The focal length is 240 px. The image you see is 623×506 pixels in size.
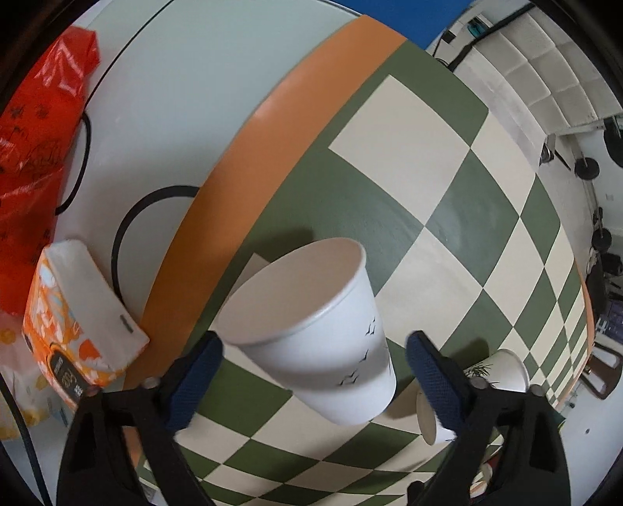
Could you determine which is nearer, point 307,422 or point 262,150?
point 262,150

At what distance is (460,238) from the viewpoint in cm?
11.6

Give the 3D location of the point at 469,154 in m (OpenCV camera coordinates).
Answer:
(0.093, -0.066, 0.106)

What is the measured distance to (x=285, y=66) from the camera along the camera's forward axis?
8.6 cm

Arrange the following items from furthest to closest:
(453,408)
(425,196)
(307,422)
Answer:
(307,422)
(425,196)
(453,408)

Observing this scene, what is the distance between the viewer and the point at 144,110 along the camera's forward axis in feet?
0.267

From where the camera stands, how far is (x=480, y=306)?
12.8cm

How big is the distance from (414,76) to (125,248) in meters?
0.182

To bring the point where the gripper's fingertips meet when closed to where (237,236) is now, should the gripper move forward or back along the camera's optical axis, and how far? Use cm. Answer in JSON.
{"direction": "back", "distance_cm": 2.7}

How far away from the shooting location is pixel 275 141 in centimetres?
9.6

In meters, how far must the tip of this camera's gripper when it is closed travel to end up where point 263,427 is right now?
0.079

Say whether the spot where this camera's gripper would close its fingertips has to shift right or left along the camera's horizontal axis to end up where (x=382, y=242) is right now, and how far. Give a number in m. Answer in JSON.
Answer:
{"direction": "right", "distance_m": 0.034}

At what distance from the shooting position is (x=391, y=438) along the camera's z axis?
0.149 meters

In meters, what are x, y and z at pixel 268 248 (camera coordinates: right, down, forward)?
(-0.019, -0.008, 0.106)

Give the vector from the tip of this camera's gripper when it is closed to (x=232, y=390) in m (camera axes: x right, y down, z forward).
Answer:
(-0.046, 0.037, -0.009)

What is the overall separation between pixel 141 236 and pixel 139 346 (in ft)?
0.197

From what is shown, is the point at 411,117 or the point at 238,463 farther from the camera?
the point at 238,463

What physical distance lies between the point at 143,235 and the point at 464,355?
0.211 m

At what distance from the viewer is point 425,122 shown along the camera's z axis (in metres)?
0.100

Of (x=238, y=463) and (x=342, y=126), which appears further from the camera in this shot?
(x=238, y=463)

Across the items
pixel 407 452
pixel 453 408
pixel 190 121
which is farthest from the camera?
pixel 407 452

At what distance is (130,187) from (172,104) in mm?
47

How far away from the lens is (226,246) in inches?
4.08

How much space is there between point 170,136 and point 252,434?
0.611 feet

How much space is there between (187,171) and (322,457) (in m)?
0.212

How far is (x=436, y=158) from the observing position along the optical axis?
10.5 cm

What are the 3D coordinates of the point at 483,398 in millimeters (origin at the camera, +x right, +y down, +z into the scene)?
(62, 48, 60)
